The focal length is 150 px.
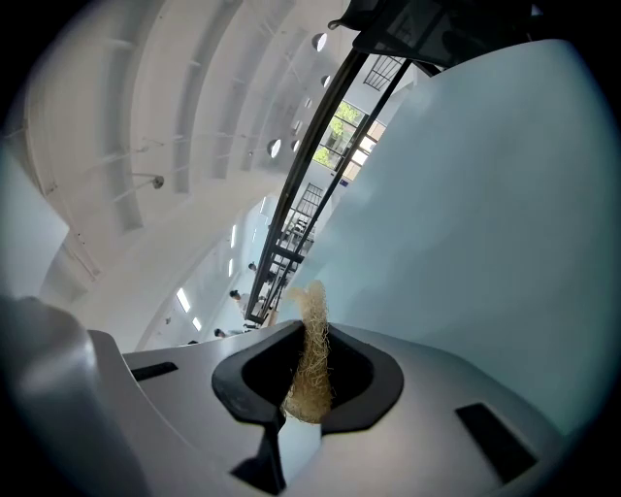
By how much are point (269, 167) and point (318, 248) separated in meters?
6.39

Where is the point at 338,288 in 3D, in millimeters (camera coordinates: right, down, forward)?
(56, 82, 305)

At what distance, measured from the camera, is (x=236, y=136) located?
330.7cm

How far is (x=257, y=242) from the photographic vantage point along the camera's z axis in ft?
20.45

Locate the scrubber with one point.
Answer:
(313,326)

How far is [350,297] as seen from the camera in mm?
246

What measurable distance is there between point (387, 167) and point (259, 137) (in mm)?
5665

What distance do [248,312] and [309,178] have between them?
678.5 cm

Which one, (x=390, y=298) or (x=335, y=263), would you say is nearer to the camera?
(x=390, y=298)

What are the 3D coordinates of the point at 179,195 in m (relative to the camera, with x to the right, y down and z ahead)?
(-3.063, -1.270, 2.601)

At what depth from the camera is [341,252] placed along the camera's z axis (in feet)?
1.21

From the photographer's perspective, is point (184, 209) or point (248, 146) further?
point (248, 146)

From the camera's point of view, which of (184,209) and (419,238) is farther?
(184,209)

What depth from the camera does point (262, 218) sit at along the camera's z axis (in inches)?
235.14

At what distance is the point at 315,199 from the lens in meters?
6.40

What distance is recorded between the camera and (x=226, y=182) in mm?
3914

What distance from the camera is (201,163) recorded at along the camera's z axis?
2803mm

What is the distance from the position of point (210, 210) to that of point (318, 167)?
17.226 feet
